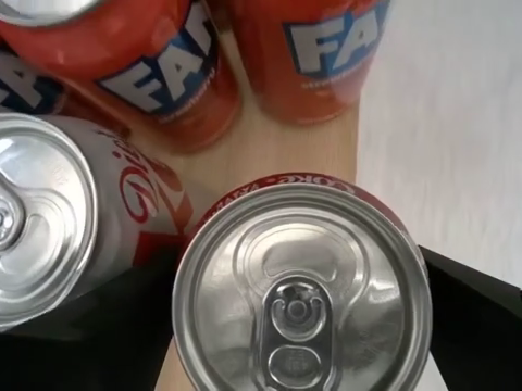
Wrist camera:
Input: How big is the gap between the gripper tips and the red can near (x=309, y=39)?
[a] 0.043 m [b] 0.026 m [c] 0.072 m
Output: [c] 0.072 m
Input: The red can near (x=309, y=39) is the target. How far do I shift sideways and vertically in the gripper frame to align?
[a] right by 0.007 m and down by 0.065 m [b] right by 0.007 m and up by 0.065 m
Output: [b] right by 0.007 m and up by 0.065 m
